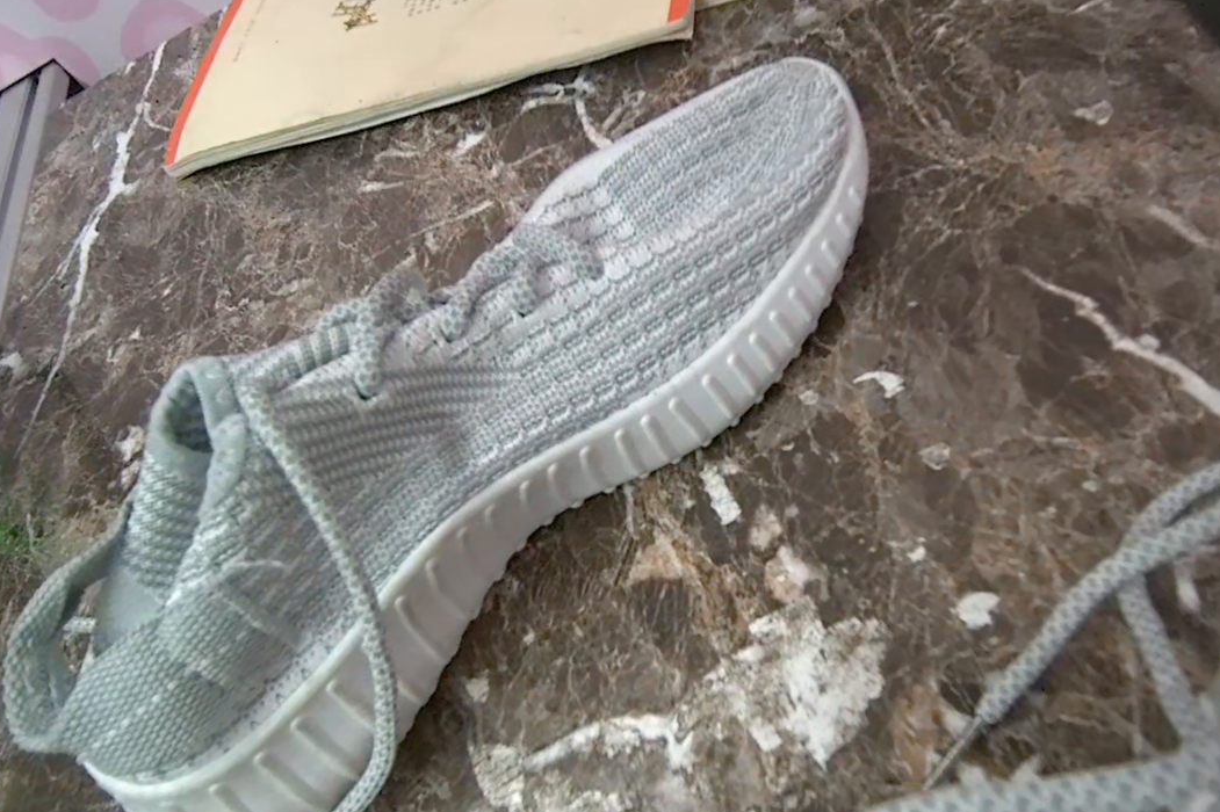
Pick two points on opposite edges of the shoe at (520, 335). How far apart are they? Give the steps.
Real size ≈ 23.3 cm
Opposite edges: (81, 759), (804, 61)
Size in pixels = sqrt((804 - 81)^2 + (759 - 61)^2) = 1005 px
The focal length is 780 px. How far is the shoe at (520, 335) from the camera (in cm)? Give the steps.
Depth = focal length * real size / size in pixels = 780 * 23.3 / 1005 = 18.1 cm
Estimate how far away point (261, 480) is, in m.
0.151
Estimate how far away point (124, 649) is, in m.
0.153
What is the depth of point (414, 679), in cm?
18.6
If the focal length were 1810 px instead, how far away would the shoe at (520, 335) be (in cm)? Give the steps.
Depth = focal length * real size / size in pixels = 1810 * 23.3 / 1005 = 42.0 cm
